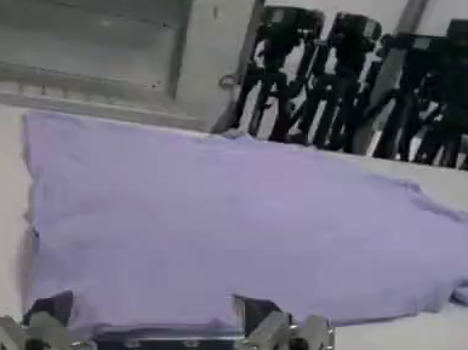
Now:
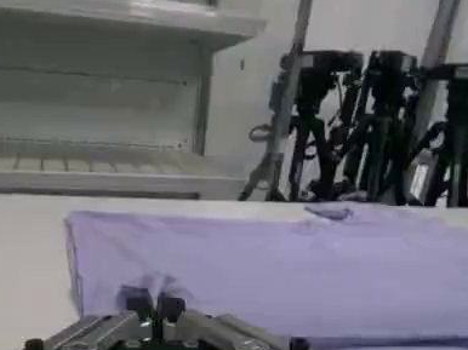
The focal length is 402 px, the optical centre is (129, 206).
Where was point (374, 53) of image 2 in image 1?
[339, 15]
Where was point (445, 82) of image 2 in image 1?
[404, 52]
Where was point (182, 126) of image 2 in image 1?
[157, 68]
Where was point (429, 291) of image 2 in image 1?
[294, 196]
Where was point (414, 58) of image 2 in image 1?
[377, 24]
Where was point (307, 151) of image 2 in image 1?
[266, 102]
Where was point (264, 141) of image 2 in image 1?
[229, 88]
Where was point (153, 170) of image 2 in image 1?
[123, 104]
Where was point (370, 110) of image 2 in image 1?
[332, 71]
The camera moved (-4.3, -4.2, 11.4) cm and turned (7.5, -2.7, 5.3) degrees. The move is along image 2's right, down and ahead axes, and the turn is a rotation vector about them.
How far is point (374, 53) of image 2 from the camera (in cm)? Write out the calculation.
Match in image 1: (339, 15)
Lens distortion: small
Corrected for the turn = (339, 15) rotated by (-7.5, 2.7, -5.3) degrees = (336, 54)
Disparity in x = 336 − 374 = -38 px
Pixels from centre = 336 − 129 = 207 px
Depth = (focal length × move right − pixels from centre × move ahead) ÷ disparity = (402 × (-4.3) − 207 × 11.4) ÷ (-38) = (-1728.6 − 2359.8) ÷ (-38) = -4088.4 ÷ (-38) = 107.6 cm
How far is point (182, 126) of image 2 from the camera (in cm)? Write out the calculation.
Match in image 1: (157, 68)
Lens distortion: small
Corrected for the turn = (157, 68) rotated by (-7.5, 2.7, -5.3) degrees = (165, 121)
Disparity in x = 165 − 182 = -17 px
Pixels from centre = 165 − 129 = 36 px
Depth = (focal length × move right − pixels from centre × move ahead) ÷ disparity = (402 × (-4.3) − 36 × 11.4) ÷ (-17) = (-1728.6 − 410.4) ÷ (-17) = -2139 ÷ (-17) = 125.8 cm
